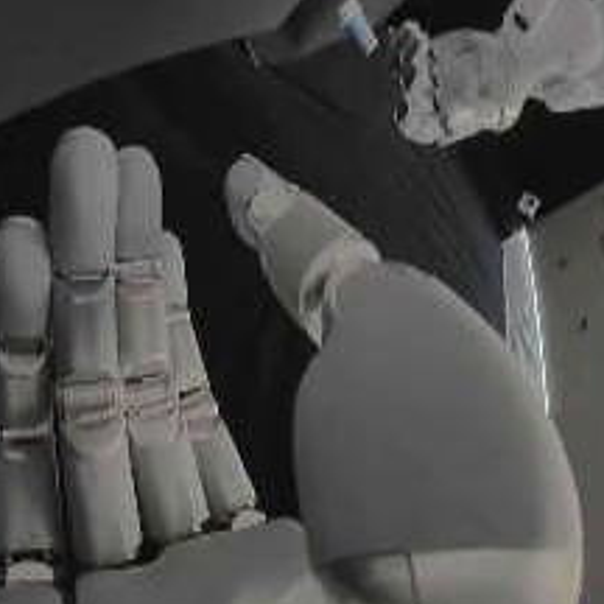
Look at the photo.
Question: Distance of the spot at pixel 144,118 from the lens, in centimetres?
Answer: That's 79.7cm.

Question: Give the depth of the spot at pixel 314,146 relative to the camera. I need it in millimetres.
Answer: Its depth is about 1255mm.

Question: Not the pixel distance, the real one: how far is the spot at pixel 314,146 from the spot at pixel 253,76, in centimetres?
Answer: 28.2cm or so.

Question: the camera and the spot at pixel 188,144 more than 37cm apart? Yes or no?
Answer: Yes.

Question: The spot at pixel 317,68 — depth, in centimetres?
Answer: Estimated at 149.3cm.

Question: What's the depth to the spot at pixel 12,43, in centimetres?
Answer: 21.8cm.

